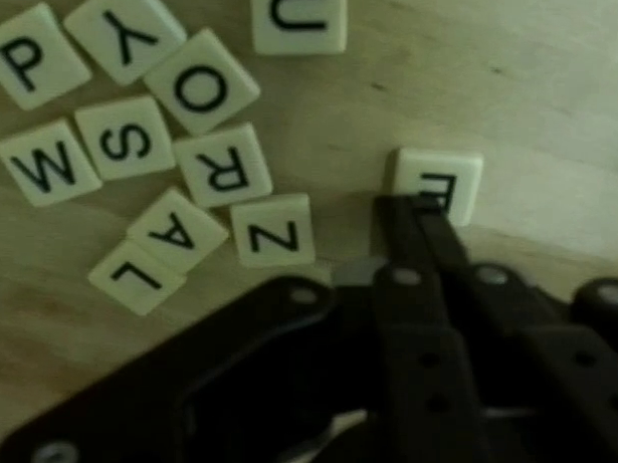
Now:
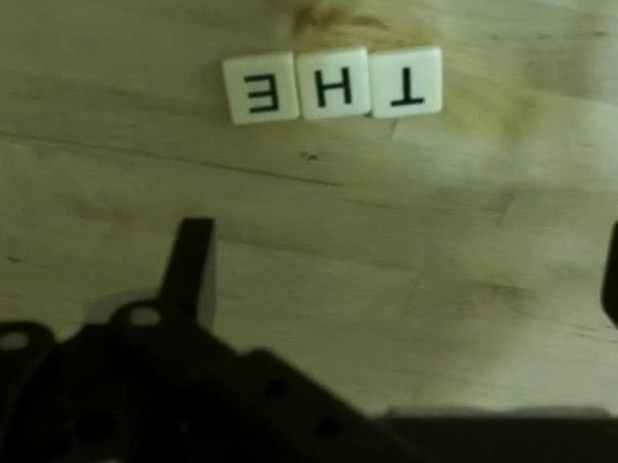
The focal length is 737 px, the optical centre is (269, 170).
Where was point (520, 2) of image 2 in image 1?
out of view
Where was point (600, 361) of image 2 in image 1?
out of view
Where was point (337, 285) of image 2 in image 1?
out of view
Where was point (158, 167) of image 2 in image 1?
hidden
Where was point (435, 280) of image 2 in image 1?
out of view
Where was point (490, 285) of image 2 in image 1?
out of view
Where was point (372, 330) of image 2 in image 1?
out of view
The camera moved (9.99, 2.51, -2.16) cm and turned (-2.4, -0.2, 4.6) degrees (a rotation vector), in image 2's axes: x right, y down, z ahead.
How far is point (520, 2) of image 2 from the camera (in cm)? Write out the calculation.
In image 1: out of view, so can't triangulate
Depth: about 18.5 cm
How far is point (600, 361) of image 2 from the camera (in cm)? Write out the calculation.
In image 1: out of view, so can't triangulate
Depth: about 26.0 cm
